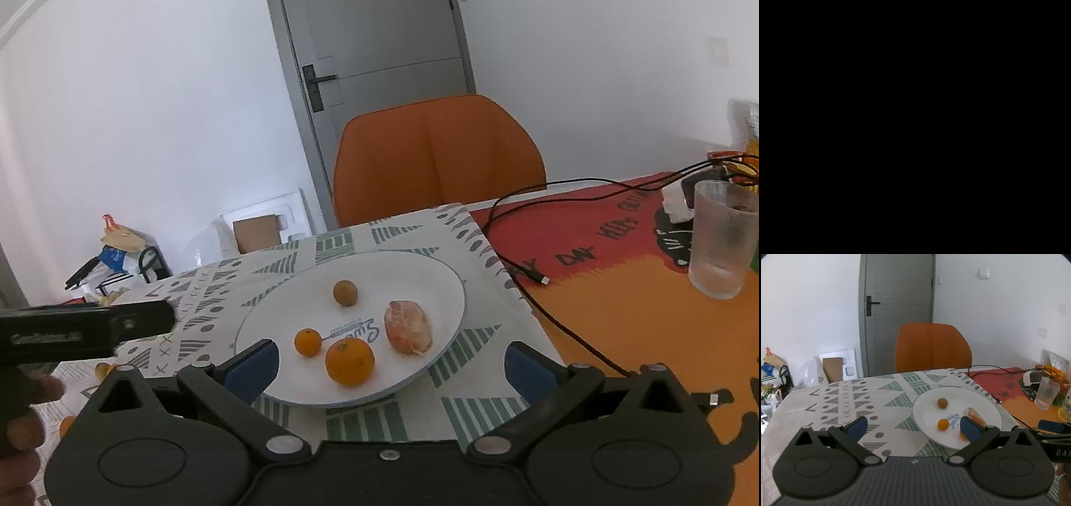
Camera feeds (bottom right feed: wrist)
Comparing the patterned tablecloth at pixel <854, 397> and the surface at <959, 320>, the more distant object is the surface at <959, 320>.
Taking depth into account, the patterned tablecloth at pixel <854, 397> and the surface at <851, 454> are 360 mm apart.
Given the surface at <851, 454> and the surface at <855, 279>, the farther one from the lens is the surface at <855, 279>.
